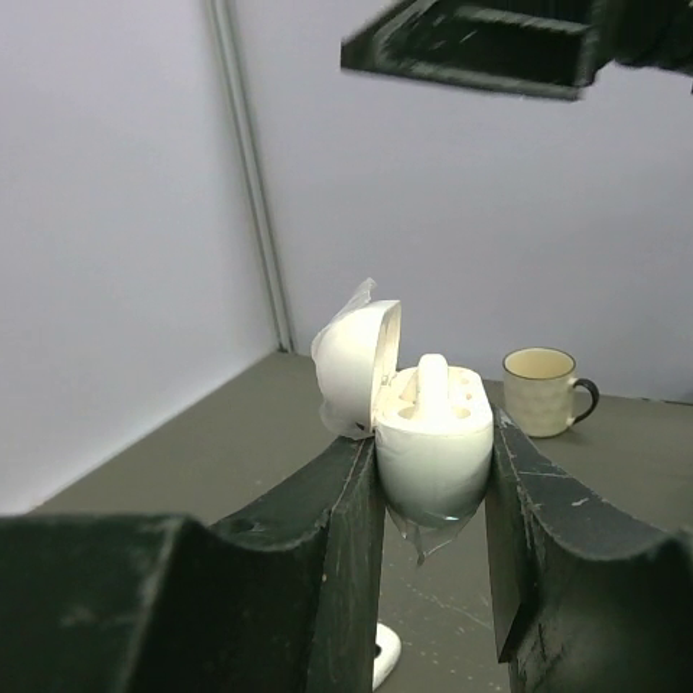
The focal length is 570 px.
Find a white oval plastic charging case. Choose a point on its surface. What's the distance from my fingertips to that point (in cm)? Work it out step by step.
Where the fingertips would meet: at (435, 420), depth ≈ 14.9 cm
White oval plastic charging case: at (426, 412), depth ≈ 11.2 cm
Ahead = object depth - fingertip depth = 11.2 - 14.9 = -3.7 cm
Right of the fingertips ≈ -0.2 cm
Down from the fingertips ≈ -0.6 cm
Straight-line distance = √(ahead² + right² + down²) = √((-3.7)² + (-0.2)² + (-0.6)²) = 3.8 cm
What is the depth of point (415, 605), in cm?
48.6
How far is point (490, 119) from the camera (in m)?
0.78
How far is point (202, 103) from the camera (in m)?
0.86
